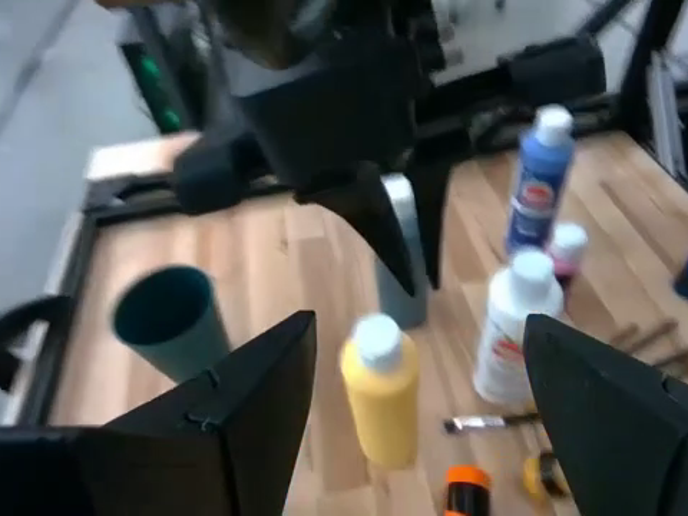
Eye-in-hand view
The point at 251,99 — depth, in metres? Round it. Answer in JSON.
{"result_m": 0.14}
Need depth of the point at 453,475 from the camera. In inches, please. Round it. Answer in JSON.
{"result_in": 13}
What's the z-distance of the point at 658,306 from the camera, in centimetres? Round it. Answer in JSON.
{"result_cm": 44}
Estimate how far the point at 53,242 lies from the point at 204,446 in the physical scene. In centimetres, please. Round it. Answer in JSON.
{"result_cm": 218}
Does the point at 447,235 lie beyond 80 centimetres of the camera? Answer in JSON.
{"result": false}
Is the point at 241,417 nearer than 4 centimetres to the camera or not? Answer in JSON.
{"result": false}
